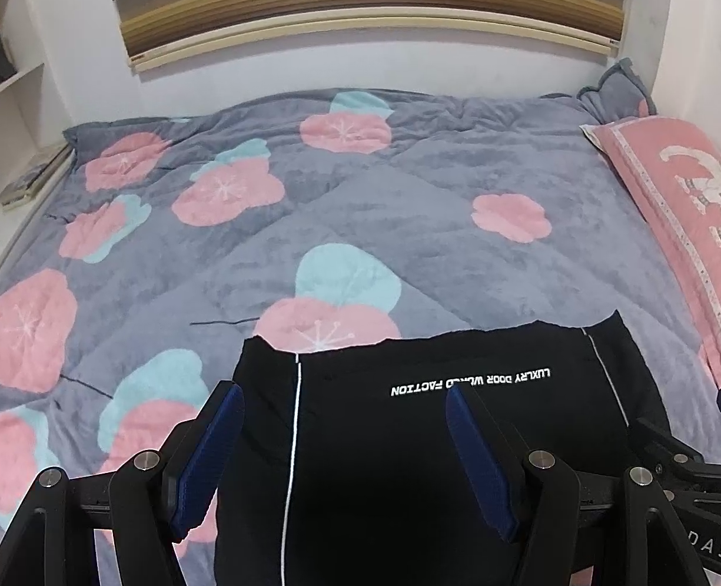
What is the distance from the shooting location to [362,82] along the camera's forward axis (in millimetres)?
852

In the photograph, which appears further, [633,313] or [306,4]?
[306,4]

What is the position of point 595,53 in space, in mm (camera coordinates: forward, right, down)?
(726, 700, -696)

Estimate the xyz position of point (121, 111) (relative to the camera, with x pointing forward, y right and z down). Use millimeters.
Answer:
(793, -692, -529)

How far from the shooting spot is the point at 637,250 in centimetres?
54.8

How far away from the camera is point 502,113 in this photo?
2.630 ft

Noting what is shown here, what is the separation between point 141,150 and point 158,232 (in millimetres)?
400

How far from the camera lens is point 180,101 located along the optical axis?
0.820m

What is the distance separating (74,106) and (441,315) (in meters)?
1.155

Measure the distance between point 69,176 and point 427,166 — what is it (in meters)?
0.983

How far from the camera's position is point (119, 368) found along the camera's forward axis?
432 mm

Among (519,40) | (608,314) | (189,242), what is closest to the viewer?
(608,314)

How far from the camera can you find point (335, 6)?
64.9cm

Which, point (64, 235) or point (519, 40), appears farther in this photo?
point (519, 40)

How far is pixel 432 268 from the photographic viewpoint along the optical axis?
0.531 m

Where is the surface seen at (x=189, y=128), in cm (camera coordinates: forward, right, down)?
(83.0, -45.7, -44.1)

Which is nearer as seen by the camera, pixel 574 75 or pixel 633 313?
pixel 633 313

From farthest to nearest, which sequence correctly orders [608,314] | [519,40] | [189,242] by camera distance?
[519,40], [189,242], [608,314]

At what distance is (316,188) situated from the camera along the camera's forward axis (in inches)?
26.52

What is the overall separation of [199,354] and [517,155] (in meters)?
0.739

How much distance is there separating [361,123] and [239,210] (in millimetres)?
376

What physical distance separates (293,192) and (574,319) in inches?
20.97

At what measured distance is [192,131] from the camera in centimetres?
82.4
